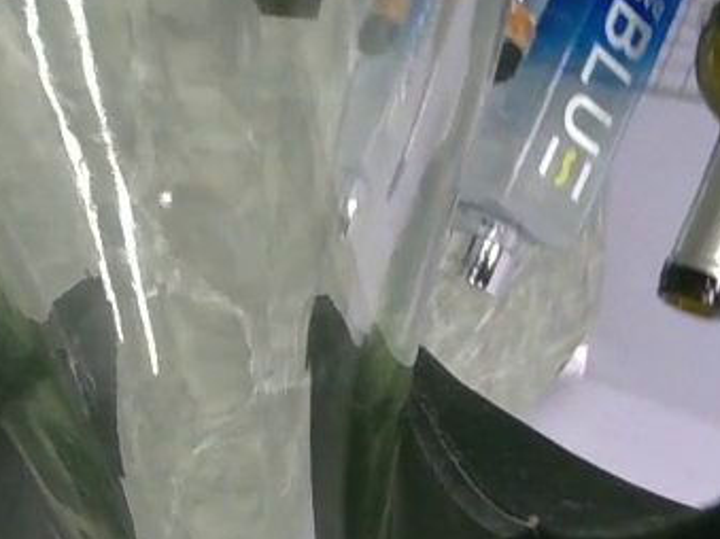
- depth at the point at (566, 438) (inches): 28.6
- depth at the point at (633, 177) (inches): 26.7
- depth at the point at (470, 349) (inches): 22.4
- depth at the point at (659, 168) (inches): 26.1
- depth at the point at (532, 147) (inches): 16.3
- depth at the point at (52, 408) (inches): 4.5
